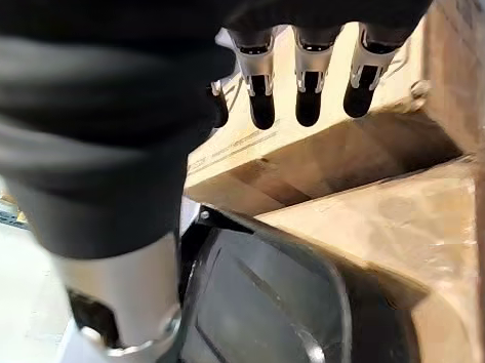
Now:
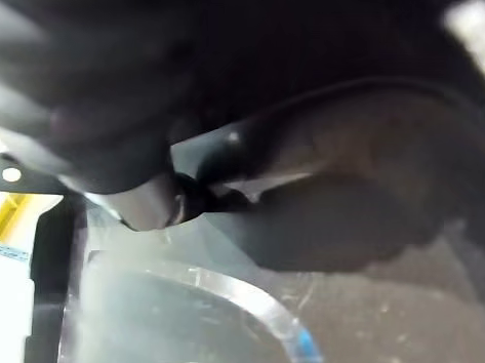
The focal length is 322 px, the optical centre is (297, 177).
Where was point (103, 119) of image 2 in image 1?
on the gripper
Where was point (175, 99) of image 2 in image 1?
on the gripper
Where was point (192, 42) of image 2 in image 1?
on the gripper
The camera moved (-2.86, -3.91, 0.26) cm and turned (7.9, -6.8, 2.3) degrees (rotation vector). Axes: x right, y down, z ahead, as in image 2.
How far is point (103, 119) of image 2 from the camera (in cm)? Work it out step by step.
Same point in image 1: it moves with the camera, so can't triangulate
Depth by eye: about 6.5 cm
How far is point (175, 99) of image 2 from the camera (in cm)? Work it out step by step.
Same point in image 1: it moves with the camera, so can't triangulate
Depth by eye: about 7.4 cm
